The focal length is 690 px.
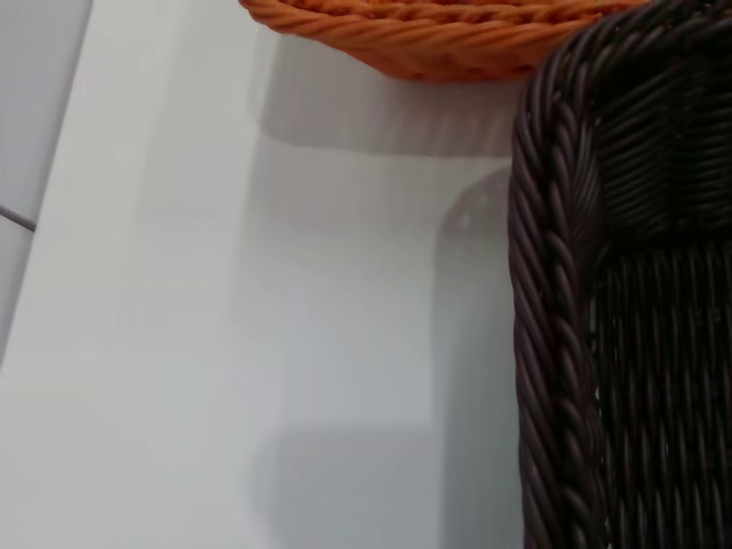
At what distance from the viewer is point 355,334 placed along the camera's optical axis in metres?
0.32

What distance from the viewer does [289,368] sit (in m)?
0.33

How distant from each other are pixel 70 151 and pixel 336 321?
0.20 metres

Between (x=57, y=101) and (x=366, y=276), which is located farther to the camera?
(x=57, y=101)

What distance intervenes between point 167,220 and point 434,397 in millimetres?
173

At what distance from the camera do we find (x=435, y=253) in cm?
32.6

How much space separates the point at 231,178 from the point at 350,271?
3.49 inches

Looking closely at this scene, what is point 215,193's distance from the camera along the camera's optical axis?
37.1 cm

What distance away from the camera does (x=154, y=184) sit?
0.38m

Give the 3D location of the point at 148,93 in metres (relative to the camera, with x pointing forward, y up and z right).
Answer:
(0.406, 0.107, -0.122)

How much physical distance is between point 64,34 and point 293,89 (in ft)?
0.52

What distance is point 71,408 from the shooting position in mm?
351

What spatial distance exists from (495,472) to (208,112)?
24.4cm

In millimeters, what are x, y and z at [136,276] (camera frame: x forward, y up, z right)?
(367, 1, -116)

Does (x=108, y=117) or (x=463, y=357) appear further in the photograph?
(x=108, y=117)

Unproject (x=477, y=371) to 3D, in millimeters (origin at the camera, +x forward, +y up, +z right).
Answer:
(304, -41, 52)

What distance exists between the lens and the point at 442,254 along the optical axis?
325 millimetres

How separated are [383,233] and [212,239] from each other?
92mm

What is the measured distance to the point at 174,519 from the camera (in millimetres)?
318

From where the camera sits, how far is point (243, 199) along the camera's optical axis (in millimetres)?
365
